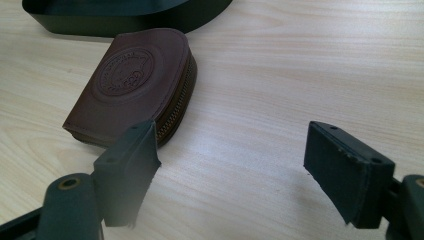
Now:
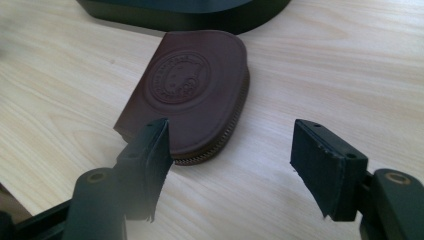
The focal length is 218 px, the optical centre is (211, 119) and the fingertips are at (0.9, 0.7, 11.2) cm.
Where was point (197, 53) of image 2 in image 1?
[142, 49]
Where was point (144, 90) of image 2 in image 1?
[92, 87]
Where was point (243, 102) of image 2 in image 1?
[191, 90]
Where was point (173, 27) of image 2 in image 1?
[124, 30]
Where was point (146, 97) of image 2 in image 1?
[94, 93]
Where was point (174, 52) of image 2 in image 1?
[122, 50]
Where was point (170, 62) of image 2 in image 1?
[118, 60]
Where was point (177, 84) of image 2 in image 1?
[123, 78]
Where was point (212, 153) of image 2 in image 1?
[159, 139]
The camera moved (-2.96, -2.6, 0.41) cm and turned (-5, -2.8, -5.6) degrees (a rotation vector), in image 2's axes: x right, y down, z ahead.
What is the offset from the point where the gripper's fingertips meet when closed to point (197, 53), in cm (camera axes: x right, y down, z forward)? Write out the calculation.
In image 1: (142, 49)
Lens distortion: small
Corrected for the turn = (142, 49) rotated by (5, 2.8, 5.6) degrees = (160, 22)
Parallax in x = 160 - 197 = -37 px
Pixels from centre = 160 - 211 = -51 px
Depth = (focal length · move right - pixels from centre · move ahead) / parallax = (218 · (-2.96) - (-51) · 0.41) / (-37) = (-645.28 - (-20.91)) / (-37) = -624.37 / (-37) = 16.9 cm
Right of the camera = (x - centre x) · depth / focal length = (197 - 211) · 16.9 / 218 = -1.1 cm
Down from the camera = (y - centre y) · depth / focal length = (53 - 119) · 16.9 / 218 = -5.1 cm
Offset = (right, down, depth) - fingertips = (-1.1, -5.1, 16.9) - (0.9, 0.7, 11.2) = (-2.0, -5.8, 5.7) cm
Is that point where the fingertips would close? no
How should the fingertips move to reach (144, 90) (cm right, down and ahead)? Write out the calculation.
In image 1: (92, 87)
Lens distortion: small
Corrected for the turn = (92, 87) rotated by (5, 2.8, 5.6) degrees = (108, 57)
Parallax in x = 108 - 144 = -36 px
Pixels from centre = 108 - 211 = -103 px
Depth = (focal length · move right - pixels from centre · move ahead) / parallax = (218 · (-2.96) - (-103) · 0.41) / (-36) = (-645.28 - (-42.23)) / (-36) = -603.05 / (-36) = 16.8 cm
Right of the camera = (x - centre x) · depth / focal length = (144 - 211) · 16.8 / 218 = -5.2 cm
Down from the camera = (y - centre y) · depth / focal length = (90 - 119) · 16.8 / 218 = -2.2 cm
Offset = (right, down, depth) - fingertips = (-5.2, -2.2, 16.8) - (0.9, 0.7, 11.2) = (-6.1, -2.9, 5.6) cm
Is that point where the fingertips would close? no
